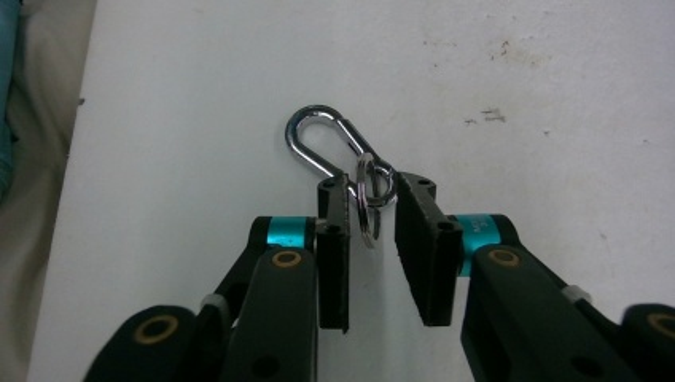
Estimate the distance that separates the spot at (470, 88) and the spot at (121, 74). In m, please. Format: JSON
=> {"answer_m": 0.141}
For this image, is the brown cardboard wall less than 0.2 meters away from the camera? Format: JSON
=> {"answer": null}
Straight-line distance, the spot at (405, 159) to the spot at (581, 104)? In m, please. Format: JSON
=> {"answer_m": 0.076}
